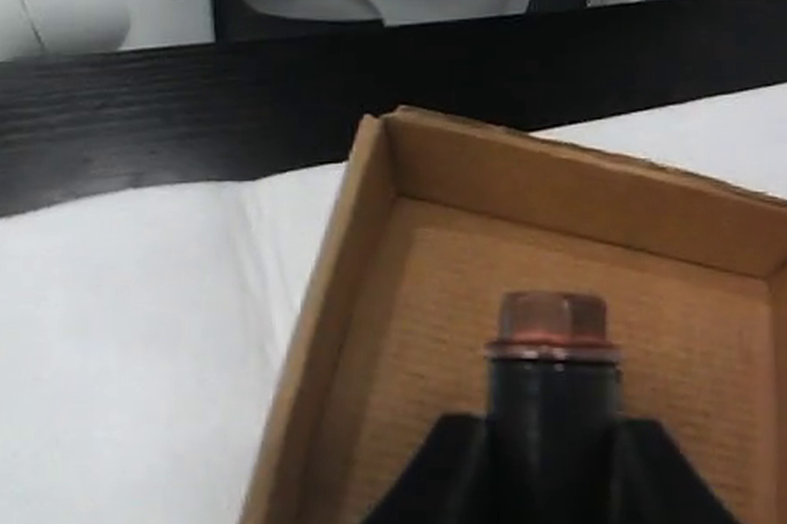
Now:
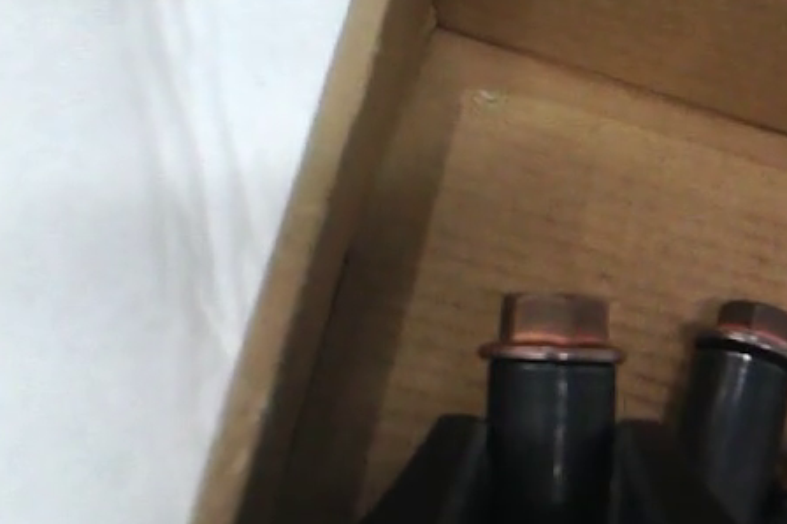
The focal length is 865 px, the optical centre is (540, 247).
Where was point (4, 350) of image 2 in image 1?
[160, 378]
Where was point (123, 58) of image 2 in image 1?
[224, 222]
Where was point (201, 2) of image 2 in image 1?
[266, 189]
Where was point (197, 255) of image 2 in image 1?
[264, 325]
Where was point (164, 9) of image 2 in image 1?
[246, 194]
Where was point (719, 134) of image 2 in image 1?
[575, 246]
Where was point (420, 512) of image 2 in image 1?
on the gripper
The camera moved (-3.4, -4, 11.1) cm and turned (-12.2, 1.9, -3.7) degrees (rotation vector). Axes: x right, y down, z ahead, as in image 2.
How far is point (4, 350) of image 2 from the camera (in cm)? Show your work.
Match in image 1: (160, 378)
Lens distortion: small
With the camera's turn undone = (160, 378) rotated by (12.2, -1.9, 3.7) degrees = (126, 168)
Parallax in y = 168 − 350 = -182 px
Pixels from centre = 168 − 247 = -79 px
Depth = (focal length × move down − pixels from centre × move ahead) / parallax = (865 × (-4) − (-79) × 11.1) / (-182) = (-3460 − (-876.9)) / (-182) = -2583.1 / (-182) = 14.2 cm
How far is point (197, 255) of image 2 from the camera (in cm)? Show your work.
Match in image 1: (264, 325)
Lens distortion: small
With the camera's turn undone = (264, 325) rotated by (12.2, -1.9, 3.7) degrees = (232, 121)
Parallax in y = 121 − 255 = -134 px
Pixels from centre = 121 − 247 = -126 px
Depth = (focal length × move down − pixels from centre × move ahead) / parallax = (865 × (-4) − (-126) × 11.1) / (-134) = (-3460 − (-1398.6)) / (-134) = -2061.4 / (-134) = 15.4 cm
